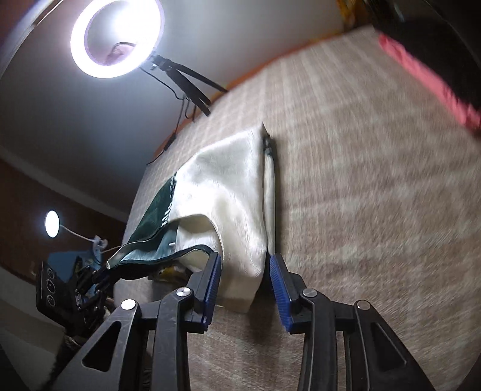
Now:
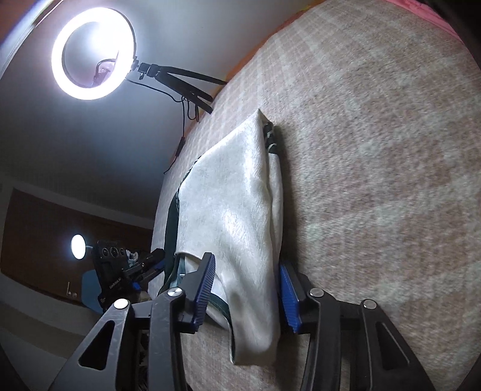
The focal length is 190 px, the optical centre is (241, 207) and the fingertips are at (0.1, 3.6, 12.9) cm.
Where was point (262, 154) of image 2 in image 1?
[260, 157]
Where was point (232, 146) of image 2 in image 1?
[235, 146]
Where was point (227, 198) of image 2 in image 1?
[226, 185]
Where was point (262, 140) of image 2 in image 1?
[261, 147]
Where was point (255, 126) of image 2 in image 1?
[257, 135]
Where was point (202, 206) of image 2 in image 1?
[201, 187]
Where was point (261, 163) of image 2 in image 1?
[259, 164]
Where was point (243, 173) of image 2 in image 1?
[243, 168]
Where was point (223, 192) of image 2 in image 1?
[223, 179]
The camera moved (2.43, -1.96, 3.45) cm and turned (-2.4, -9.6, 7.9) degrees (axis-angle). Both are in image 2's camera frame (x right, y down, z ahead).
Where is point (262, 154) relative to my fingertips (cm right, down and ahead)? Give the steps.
Same point in image 1: (260, 157)
Lens distortion: small
With the camera's turn undone = (260, 157) rotated by (2.4, 9.6, -7.9) degrees = (285, 142)
Parallax in x = 285 - 262 = 23 px
Pixels from centre = 285 - 241 = 44 px
Depth = (focal length · move right - pixels from centre · move ahead) / parallax = (190 · 2.43 - 44 · 3.45) / 23 = (461.7 - 151.8) / 23 = 309.9 / 23 = 13.5 cm
Right of the camera = (x - centre x) · depth / focal length = (262 - 241) · 13.5 / 190 = 1.5 cm
Down from the camera = (y - centre y) · depth / focal length = (154 - 207) · 13.5 / 190 = -3.8 cm
From the fingertips = (right, down, depth) - fingertips = (1.5, -3.8, 13.5) - (0.1, 3.6, 12.9) = (1.4, -7.4, 0.6) cm
Between the fingers? no
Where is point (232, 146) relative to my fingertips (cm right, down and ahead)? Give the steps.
Same point in image 1: (235, 146)
Lens distortion: small
With the camera's turn undone = (235, 146) rotated by (2.4, 9.6, -7.9) degrees = (258, 136)
Parallax in x = 258 - 232 = 26 px
Pixels from centre = 258 - 241 = 17 px
Depth = (focal length · move right - pixels from centre · move ahead) / parallax = (190 · 2.43 - 17 · 3.45) / 26 = (461.7 - 58.65) / 26 = 403.05 / 26 = 15.5 cm
Right of the camera ≈ -0.8 cm
Down from the camera ≈ -5.2 cm
From the fingertips = (right, down, depth) - fingertips = (-0.8, -5.2, 15.5) - (0.1, 3.6, 12.9) = (-0.9, -8.8, 2.6) cm
Between the fingers? no
